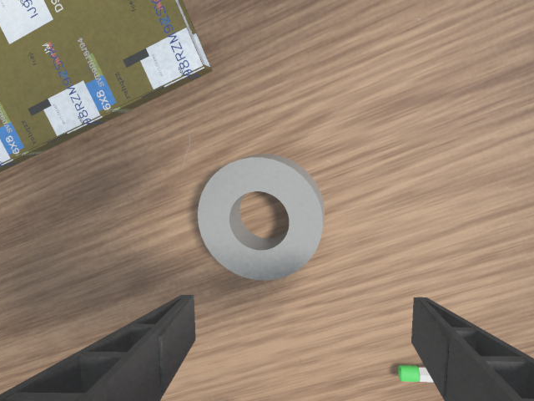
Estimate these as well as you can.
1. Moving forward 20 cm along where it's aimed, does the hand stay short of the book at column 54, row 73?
No
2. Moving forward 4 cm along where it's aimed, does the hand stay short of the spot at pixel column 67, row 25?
Yes
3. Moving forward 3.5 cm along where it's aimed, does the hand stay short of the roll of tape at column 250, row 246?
Yes
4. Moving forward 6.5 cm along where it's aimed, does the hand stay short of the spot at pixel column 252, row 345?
Yes
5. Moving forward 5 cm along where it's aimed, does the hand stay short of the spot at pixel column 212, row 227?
Yes
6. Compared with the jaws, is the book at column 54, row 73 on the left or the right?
Left
